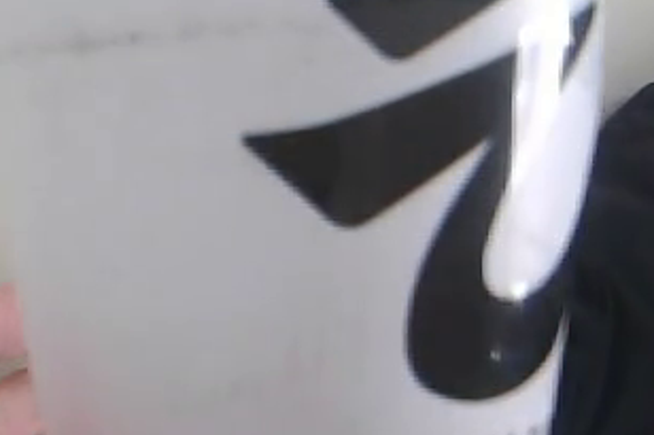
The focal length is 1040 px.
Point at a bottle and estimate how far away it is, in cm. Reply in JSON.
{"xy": [291, 18], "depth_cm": 8.4}
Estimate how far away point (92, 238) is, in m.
0.088
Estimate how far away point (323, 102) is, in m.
0.084
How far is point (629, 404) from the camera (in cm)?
36.6
